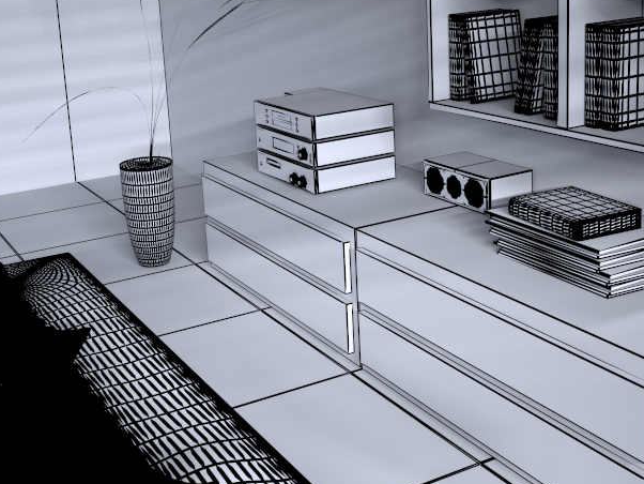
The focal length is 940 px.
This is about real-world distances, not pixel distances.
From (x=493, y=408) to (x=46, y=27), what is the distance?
365cm

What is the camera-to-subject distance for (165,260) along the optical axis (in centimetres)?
392

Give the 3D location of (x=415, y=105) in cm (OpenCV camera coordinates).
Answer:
(34, -49, 339)

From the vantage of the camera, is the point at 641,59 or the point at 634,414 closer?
the point at 634,414

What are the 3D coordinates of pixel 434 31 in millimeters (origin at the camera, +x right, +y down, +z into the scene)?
(335, -622, 2770)

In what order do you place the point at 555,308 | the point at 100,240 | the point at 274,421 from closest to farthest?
the point at 555,308, the point at 274,421, the point at 100,240

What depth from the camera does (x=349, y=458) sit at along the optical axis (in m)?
2.50

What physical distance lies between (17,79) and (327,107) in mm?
2517

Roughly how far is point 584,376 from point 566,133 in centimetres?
63

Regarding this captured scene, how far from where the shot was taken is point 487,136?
3.09m

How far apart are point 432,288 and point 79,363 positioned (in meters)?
1.04

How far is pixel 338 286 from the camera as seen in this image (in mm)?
2954

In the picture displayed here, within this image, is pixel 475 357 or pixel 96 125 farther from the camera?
pixel 96 125

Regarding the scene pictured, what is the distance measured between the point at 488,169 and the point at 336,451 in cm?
99

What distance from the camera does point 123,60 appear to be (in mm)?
5325

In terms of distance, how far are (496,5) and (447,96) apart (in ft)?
1.06

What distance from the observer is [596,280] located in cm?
227

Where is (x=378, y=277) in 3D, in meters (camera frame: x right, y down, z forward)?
(0.16, 0.10, 2.74)

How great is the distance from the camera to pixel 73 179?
536 centimetres

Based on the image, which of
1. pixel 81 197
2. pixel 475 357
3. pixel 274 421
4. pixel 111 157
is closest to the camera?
pixel 475 357

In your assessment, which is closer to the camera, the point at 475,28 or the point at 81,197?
the point at 475,28

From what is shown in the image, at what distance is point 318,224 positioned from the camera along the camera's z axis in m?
3.04

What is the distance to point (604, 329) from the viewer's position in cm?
210
